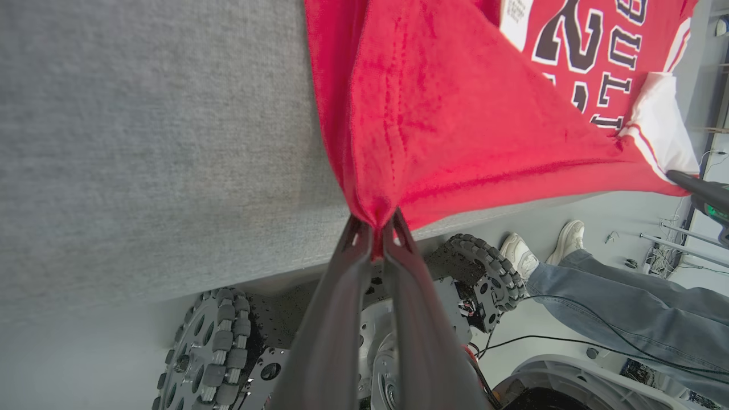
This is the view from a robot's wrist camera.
Question: If you measured from the camera, would the robot wheel at (211, 352) or the garment at (444, 113) be closer?
Answer: The garment

Question: What's the 3D distance point (111, 214) to the garment at (444, 113)?
Answer: 131 millimeters

Question: Quick one: depth of point (315, 125)?
Answer: 108 millimeters

Question: How much distance separates the camera from point (465, 21)?
Answer: 113 millimeters

Question: From where this photo was taken, how far away is point (111, 214)?
Answer: 86 millimeters

Question: In terms of depth, which comes first from the camera: point (103, 249) or point (256, 267)?
Answer: Point (103, 249)

